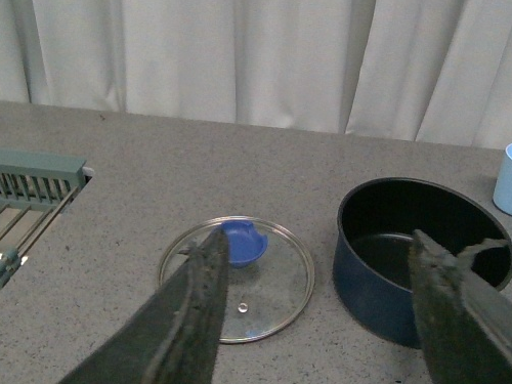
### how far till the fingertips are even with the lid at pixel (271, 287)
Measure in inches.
~9.2 inches.

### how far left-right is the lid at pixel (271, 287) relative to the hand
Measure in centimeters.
Left 1.5 centimeters.

